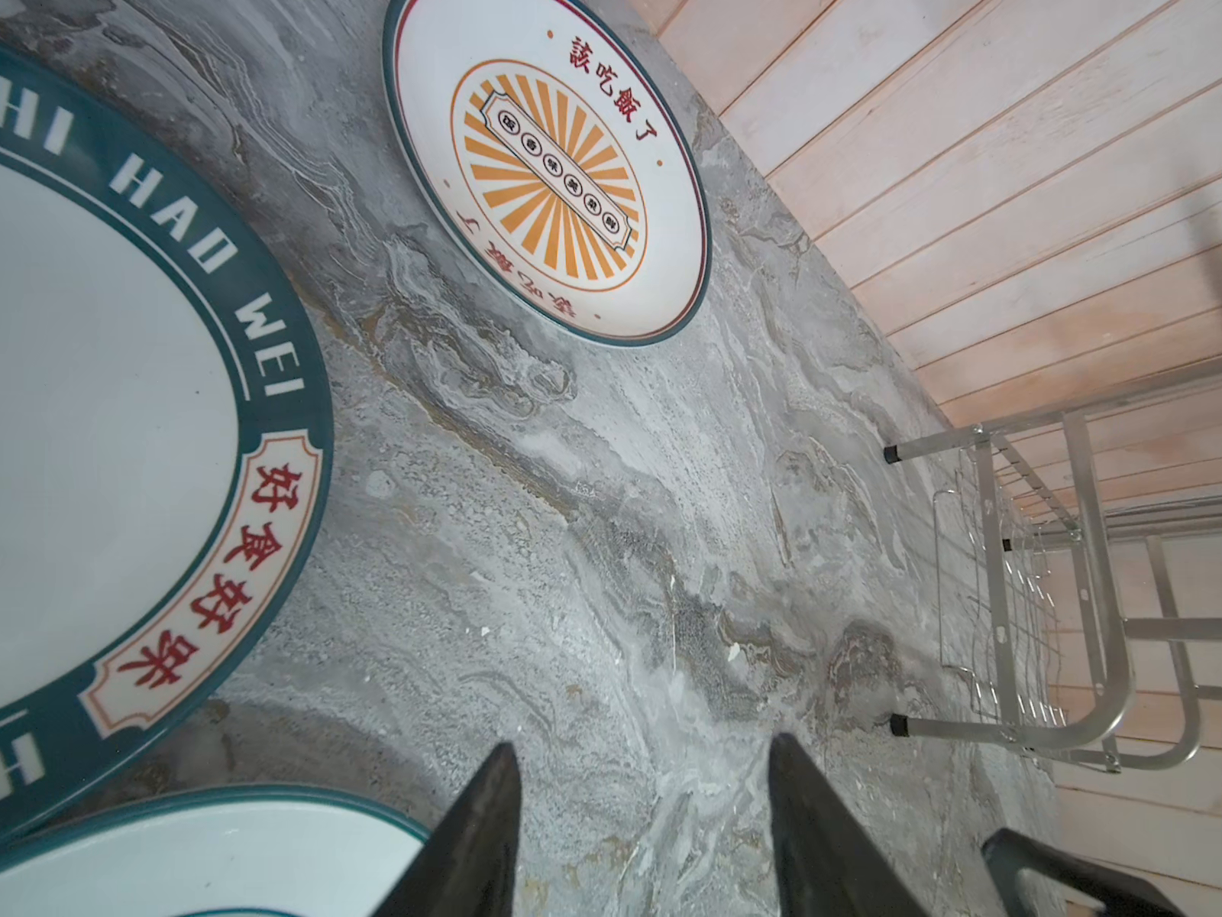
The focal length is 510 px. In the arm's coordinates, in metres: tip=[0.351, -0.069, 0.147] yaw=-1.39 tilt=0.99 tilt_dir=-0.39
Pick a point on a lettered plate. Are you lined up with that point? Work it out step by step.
Lettered plate: pixel (132, 415)
Going straight down, the gripper lands at: (408, 711)
Gap right in the image ≈ -0.092 m
Gap up in the image ≈ 0.084 m
Image right, in the arm's axes = (cos(yaw), sin(yaw)) = (cos(-1.39), sin(-1.39)) = (0.180, -0.984)
Image up, in the arm's axes = (-sin(yaw), cos(yaw)) = (0.984, 0.180)
Move = gap right * image right + gap up * image up = -0.092 * (0.180, -0.984) + 0.084 * (0.984, 0.180) = (0.066, 0.106) m
Target = tip + move = (0.351, -0.069) + (0.066, 0.106) = (0.417, 0.037) m
Distance to move = sqrt(0.066^2 + 0.106^2) = 0.125 m
Lined up (within 0.02 m)? 0.125 >= 0.02, so no
